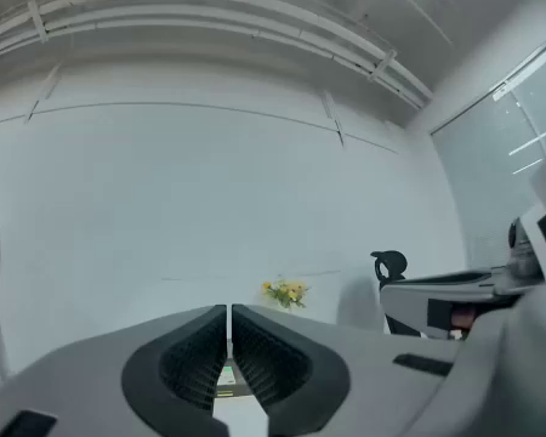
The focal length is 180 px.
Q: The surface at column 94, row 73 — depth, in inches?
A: 30.3
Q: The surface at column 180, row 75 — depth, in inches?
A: 41.6
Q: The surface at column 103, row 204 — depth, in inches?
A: 25.7
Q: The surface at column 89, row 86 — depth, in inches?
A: 28.9
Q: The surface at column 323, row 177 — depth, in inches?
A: 49.1
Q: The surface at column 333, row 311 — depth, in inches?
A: 39.8
